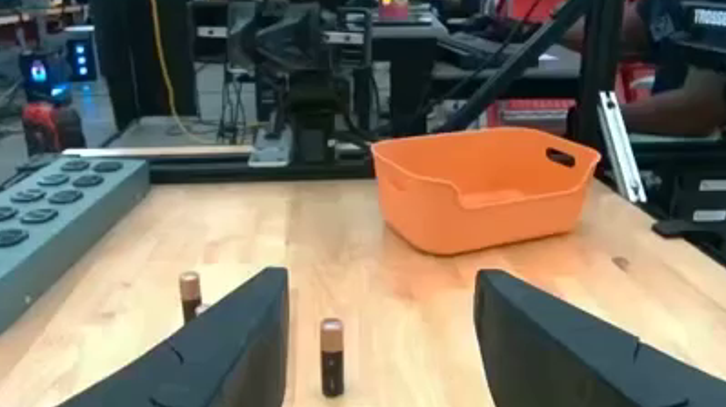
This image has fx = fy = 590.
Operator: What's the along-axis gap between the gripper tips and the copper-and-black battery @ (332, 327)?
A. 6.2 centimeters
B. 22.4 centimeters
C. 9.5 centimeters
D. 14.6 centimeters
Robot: B.
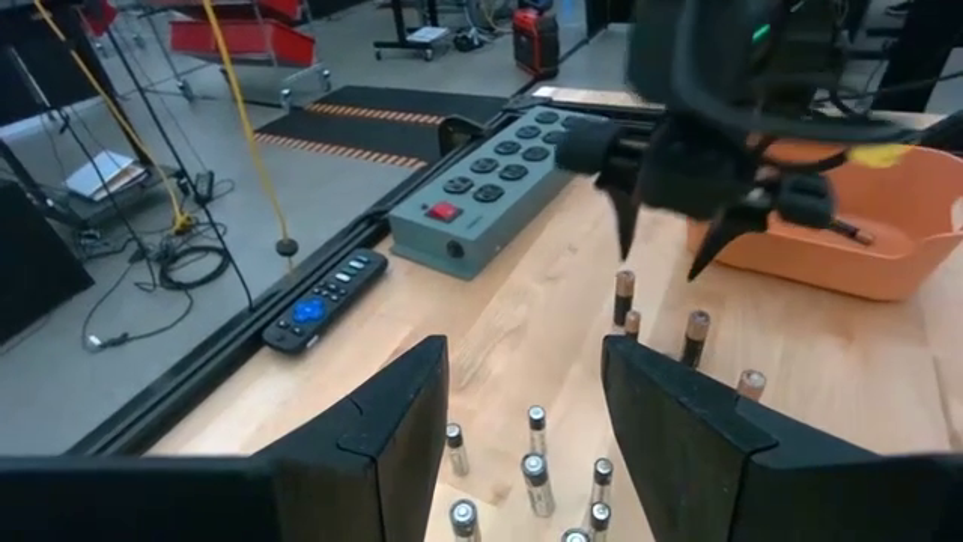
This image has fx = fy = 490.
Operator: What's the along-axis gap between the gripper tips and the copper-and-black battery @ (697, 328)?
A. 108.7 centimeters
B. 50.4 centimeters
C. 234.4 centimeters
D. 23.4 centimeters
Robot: D.
